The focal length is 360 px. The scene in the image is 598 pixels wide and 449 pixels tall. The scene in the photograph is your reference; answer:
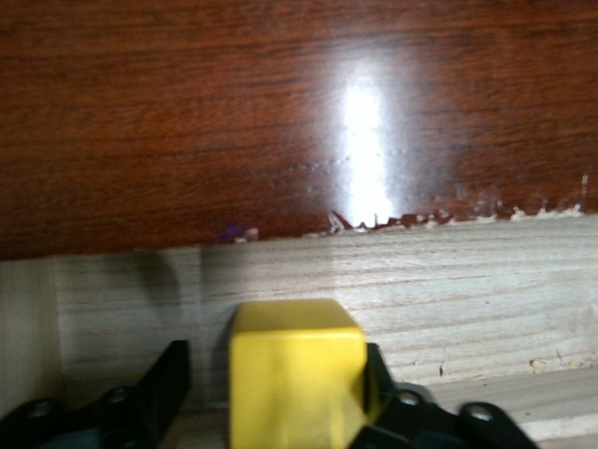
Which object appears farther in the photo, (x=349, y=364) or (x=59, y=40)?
(x=349, y=364)

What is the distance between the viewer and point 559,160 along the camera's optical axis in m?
0.101

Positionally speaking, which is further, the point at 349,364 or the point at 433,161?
the point at 349,364

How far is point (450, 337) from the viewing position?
0.191 metres

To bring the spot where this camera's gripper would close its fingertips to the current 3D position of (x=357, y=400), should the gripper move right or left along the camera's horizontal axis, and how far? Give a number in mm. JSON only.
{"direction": "right", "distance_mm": 31}

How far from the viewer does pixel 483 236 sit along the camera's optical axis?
0.192 m

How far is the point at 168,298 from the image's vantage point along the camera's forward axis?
17.2cm

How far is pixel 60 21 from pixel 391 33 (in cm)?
8.1

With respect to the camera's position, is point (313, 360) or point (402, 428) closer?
point (402, 428)

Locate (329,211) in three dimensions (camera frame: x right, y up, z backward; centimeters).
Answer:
(0.7, 0.4, -9.2)

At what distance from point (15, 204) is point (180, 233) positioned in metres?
0.038

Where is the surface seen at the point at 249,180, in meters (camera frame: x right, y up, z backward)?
(-0.013, 0.011, -0.090)

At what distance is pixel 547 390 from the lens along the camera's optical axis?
0.182 m

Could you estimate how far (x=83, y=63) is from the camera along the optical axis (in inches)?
3.36

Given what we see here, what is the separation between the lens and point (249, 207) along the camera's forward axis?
9.0 cm

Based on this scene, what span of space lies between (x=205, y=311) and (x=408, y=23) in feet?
0.475

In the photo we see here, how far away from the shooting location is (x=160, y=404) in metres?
0.121

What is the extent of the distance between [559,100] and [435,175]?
0.142 feet

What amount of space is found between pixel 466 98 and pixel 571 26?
3.9 centimetres

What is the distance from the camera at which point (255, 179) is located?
0.090m

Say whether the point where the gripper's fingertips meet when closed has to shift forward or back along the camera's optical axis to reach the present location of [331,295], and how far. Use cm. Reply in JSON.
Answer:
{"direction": "forward", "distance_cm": 1.9}

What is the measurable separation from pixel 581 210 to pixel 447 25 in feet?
0.210

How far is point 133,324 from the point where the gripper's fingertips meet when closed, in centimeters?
7.0

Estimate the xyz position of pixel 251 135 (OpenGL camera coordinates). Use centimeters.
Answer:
(-1.2, 2.3, -9.0)

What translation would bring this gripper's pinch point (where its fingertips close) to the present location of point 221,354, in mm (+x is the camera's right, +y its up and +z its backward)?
(-28, -3, -12)
